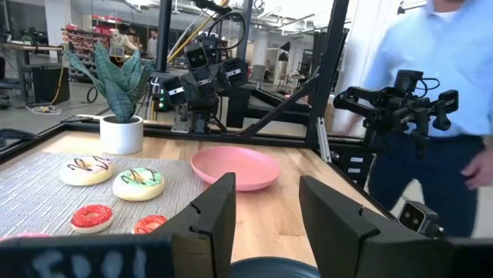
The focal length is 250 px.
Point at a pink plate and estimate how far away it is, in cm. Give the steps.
Location: (216, 161)
Opposite edges: (192, 157), (277, 178)
Span in pixels = √((277 - 192)² + (178 - 157)²) = 88 px
Actual span ≈ 18.5 cm
Distance from the camera = focal length · actual span / span in pixels = 250 · 18.5 / 88 = 52.6 cm
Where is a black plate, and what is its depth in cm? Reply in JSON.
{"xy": [267, 266], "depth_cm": 30.0}
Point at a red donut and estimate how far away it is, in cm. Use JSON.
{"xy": [93, 217], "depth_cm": 32.8}
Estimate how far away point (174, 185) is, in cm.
45.4
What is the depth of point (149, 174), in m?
0.419
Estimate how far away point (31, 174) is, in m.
0.420
